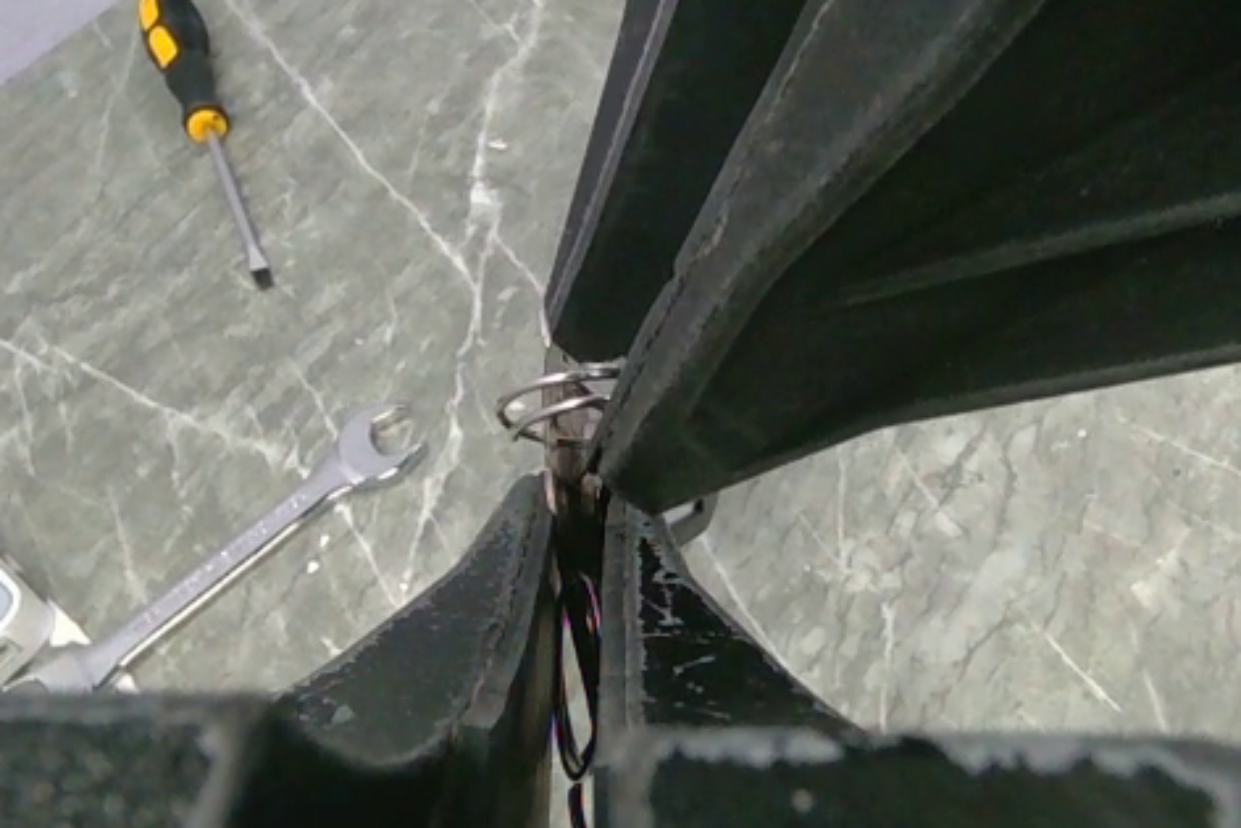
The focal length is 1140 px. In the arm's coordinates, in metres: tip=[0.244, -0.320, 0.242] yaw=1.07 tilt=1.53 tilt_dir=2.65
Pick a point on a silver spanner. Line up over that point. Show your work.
Silver spanner: pixel (80, 666)
Going straight down, the gripper lands at: (592, 503)
Error right in the picture ≈ -0.214 m
Error up in the picture ≈ 0.074 m (measured parallel to the ground, though from here the point appears below the landing spot)
Picture right, in the arm's axes = (cos(yaw), sin(yaw)) = (cos(1.07), sin(1.07)) = (0.480, 0.877)
Picture up, in the arm's axes = (-sin(yaw), cos(yaw)) = (-0.877, 0.480)
Move = error right · picture right + error up · picture up = -0.214 · (0.480, 0.877) + 0.074 · (-0.877, 0.480) = (-0.168, -0.152) m
Target = tip + move = (0.244, -0.320) + (-0.168, -0.152) = (0.076, -0.472) m
Length of the move = √((-0.168)² + (-0.152)²) = 0.227 m
Lined up before moving (within 0.02 m)? 0.227 ≥ 0.02, so no
